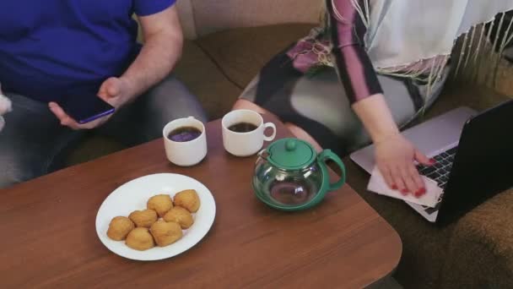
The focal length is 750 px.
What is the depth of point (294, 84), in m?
1.898
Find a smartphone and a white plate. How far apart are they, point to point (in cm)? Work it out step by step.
Smartphone: at (85, 107), depth ≈ 169.8 cm
White plate: at (138, 201), depth ≈ 150.3 cm
Difference across the image ≈ 24.8 cm
Depth difference = 169.8 - 150.3 = 19.5 cm
Straight-line distance = √(difference across the image² + depth difference²) = √(24.8² + 19.5²) = 31.5 cm
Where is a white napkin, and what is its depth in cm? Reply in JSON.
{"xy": [386, 191], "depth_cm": 164.7}
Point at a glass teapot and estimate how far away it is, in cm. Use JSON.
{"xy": [294, 175], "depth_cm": 147.3}
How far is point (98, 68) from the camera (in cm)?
192.1
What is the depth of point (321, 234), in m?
1.429
